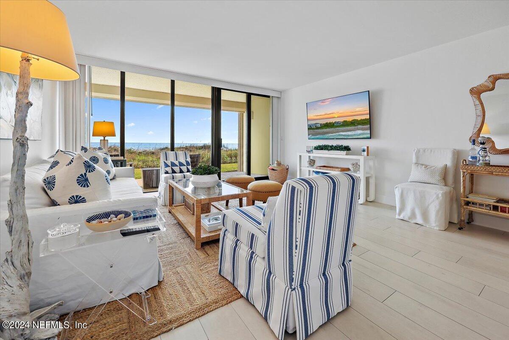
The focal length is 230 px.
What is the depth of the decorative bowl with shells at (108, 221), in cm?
143.9
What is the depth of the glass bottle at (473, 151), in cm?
286.3
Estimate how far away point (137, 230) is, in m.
1.508
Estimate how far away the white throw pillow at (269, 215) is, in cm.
139.1
